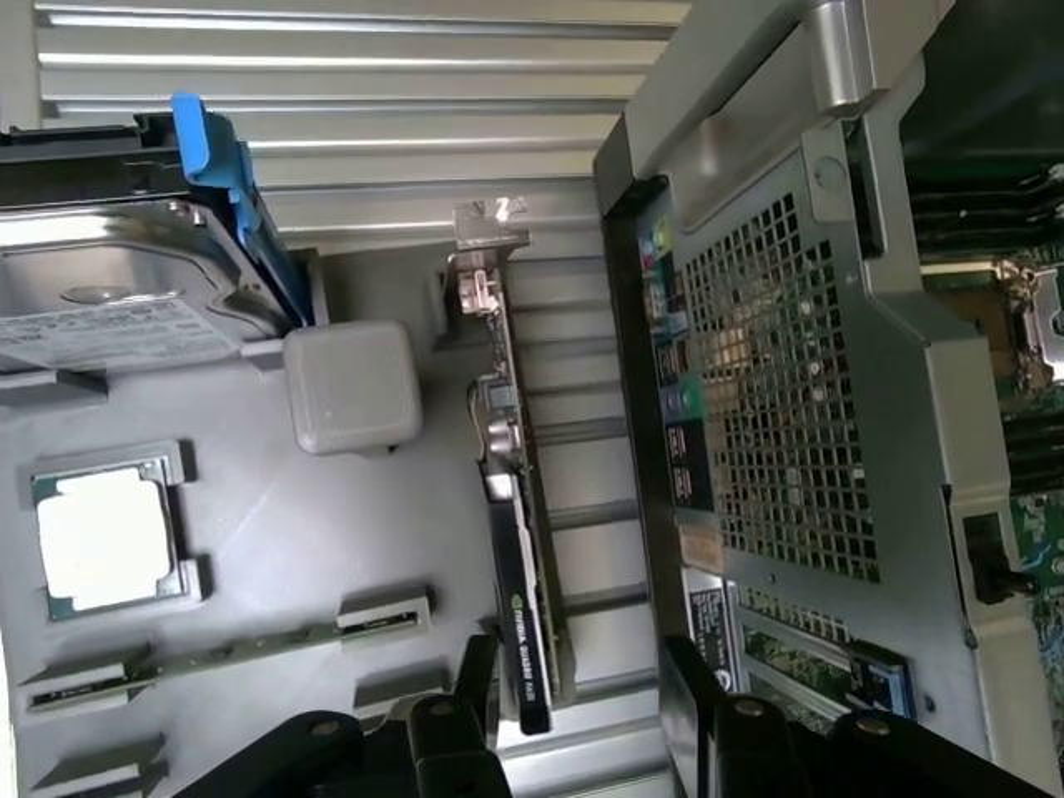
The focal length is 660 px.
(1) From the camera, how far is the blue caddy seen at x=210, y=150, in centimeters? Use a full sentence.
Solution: Along the camera's viewing axis, the blue caddy seen at x=210, y=150 is 12.6 centimeters out.
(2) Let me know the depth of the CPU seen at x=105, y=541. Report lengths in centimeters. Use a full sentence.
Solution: The z-distance from the camera to the CPU seen at x=105, y=541 is 24.8 centimeters.
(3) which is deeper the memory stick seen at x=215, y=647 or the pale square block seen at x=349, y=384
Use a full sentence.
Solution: Looking at the memory stick seen at x=215, y=647 and the pale square block seen at x=349, y=384, the one further back is the memory stick.
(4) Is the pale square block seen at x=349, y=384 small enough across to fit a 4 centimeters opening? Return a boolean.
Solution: True
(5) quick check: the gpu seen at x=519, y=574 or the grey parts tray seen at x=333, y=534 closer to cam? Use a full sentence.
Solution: Between the grey parts tray seen at x=333, y=534 and the gpu seen at x=519, y=574, the nearer to the camera turns out to be the gpu.
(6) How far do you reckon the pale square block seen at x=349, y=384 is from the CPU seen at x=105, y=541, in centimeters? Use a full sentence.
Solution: Going straight from the pale square block seen at x=349, y=384 to the CPU seen at x=105, y=541 covers 16.7 centimeters.
